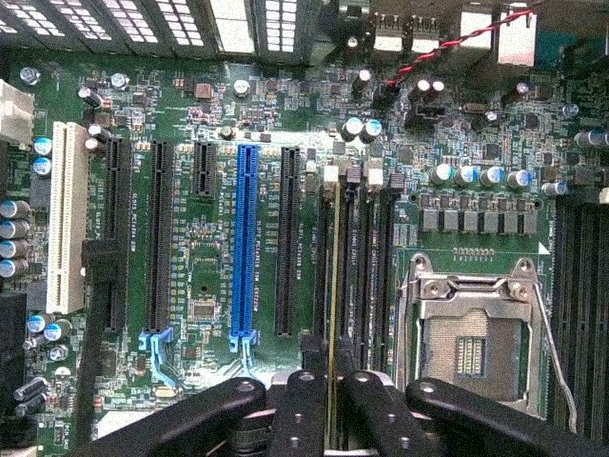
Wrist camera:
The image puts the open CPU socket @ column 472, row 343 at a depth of 19.1 cm.
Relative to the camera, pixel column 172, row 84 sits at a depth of 18.3 cm.
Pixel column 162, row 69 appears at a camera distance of 18.3 cm.
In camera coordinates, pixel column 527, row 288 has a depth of 18.9 cm.
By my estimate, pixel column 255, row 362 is 18.6 cm from the camera.
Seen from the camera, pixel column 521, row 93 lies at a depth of 18.3 cm.
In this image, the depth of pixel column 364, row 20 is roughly 17.1 cm.
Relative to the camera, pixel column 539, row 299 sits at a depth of 18.7 cm.
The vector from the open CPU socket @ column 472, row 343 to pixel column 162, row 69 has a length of 20.8 cm.
